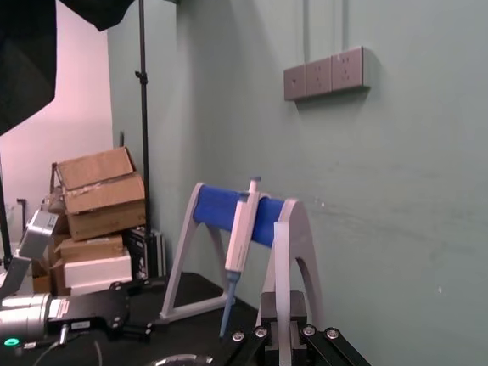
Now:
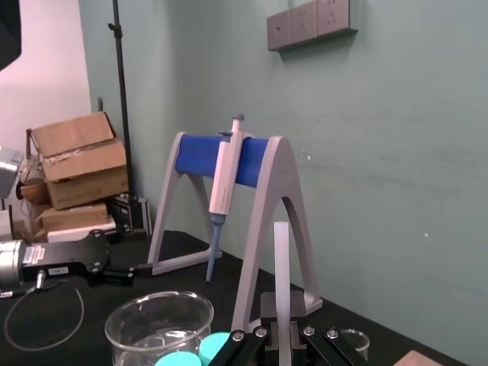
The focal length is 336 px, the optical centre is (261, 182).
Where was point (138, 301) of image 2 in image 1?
[156, 364]
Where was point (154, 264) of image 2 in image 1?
[170, 311]
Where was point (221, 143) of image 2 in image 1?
[239, 202]
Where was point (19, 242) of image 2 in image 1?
[46, 295]
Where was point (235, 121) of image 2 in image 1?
[252, 182]
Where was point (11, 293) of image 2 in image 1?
[34, 344]
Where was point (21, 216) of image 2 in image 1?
hidden
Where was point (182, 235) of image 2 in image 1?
[197, 278]
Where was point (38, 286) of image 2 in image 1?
[61, 341]
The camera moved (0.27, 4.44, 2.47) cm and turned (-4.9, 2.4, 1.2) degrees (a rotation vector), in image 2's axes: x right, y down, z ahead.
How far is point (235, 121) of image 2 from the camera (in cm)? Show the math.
Match in image 1: (252, 182)
Lens distortion: small
Corrected for the turn = (252, 182) rotated by (4.9, -2.4, -1.2) degrees = (238, 154)
Shift in y = 154 - 121 = 33 px
Pixels from centre = 154 - 182 = -28 px
Depth = (focal length * move down - pixels from centre * move ahead) / shift = (336 * 4.44 - (-28) * 2.47) / 33 = (1491.84 - (-69.16)) / 33 = 1561 / 33 = 47.3 cm
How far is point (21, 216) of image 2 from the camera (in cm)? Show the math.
Match in image 1: hidden, so can't triangulate
Depth ~ 222.0 cm
